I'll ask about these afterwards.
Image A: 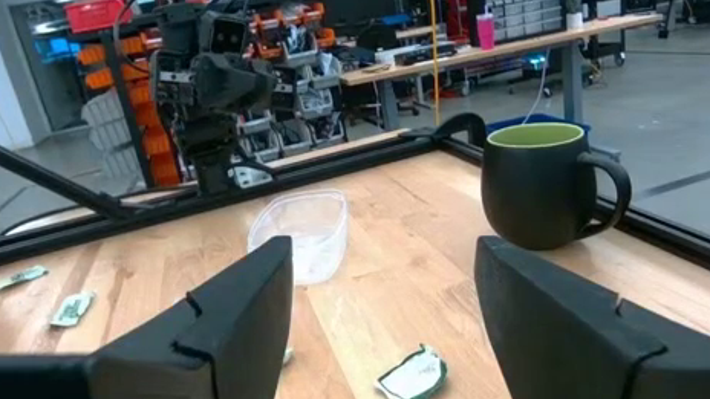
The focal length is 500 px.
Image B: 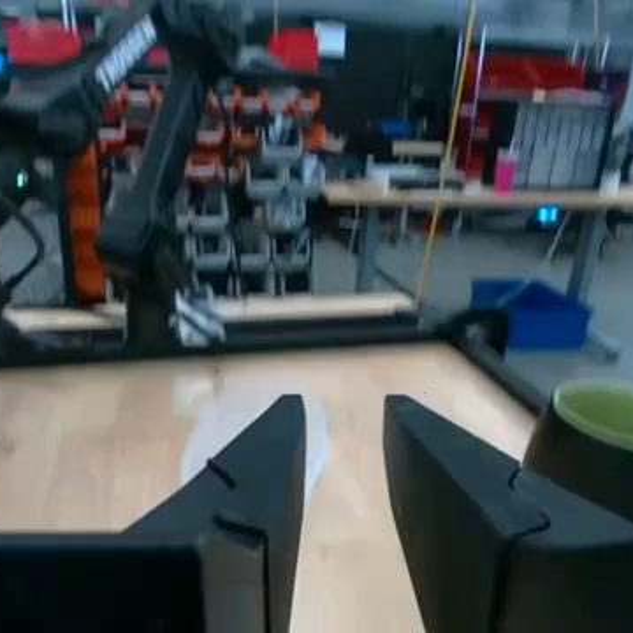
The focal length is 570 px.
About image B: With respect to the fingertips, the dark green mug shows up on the right side of the frame.
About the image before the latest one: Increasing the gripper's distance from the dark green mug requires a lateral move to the left.
